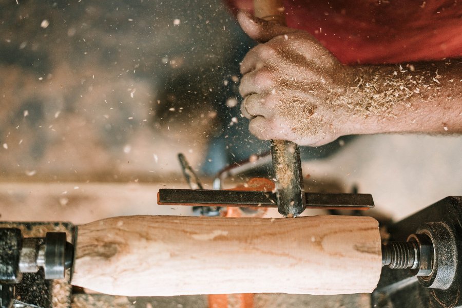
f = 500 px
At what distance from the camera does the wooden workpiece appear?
47.2cm
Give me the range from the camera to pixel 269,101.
58.9cm
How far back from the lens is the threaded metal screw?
52.6cm
